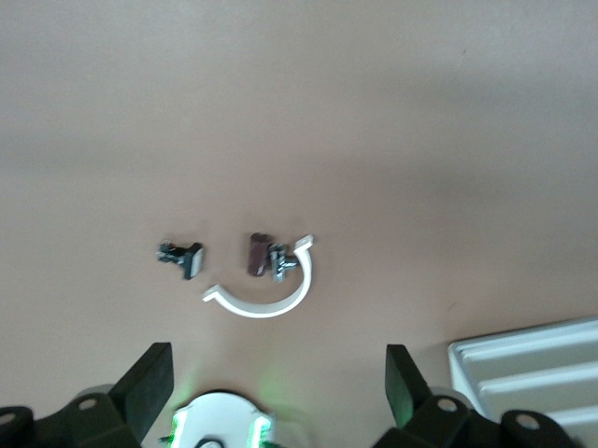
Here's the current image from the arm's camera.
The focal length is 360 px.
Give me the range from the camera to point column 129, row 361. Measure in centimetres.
66

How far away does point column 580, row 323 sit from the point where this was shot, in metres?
0.60

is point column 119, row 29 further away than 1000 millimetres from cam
Nope.

